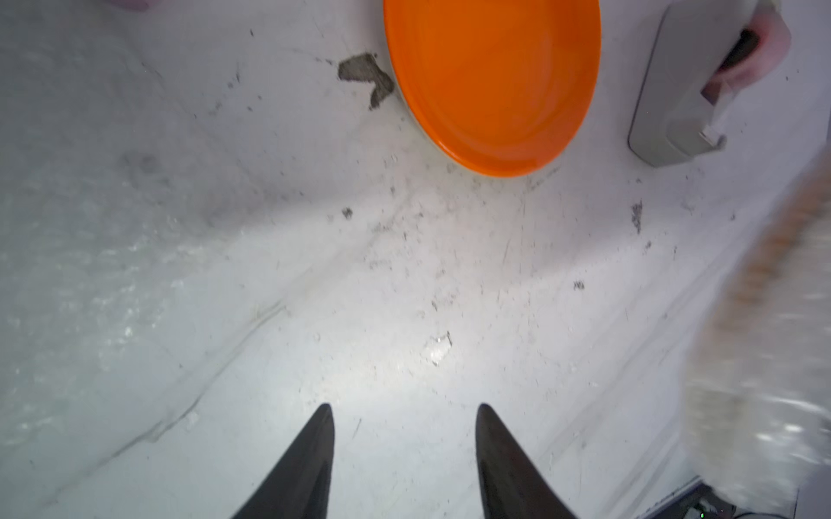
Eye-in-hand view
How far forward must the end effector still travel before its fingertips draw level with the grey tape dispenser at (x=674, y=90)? Around 19.1 centimeters.
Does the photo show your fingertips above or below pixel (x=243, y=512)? Above.
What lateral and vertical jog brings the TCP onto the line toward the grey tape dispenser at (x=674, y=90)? 20.4 centimeters to the right and 9.3 centimeters up.
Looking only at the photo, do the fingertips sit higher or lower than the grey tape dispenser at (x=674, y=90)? Lower.
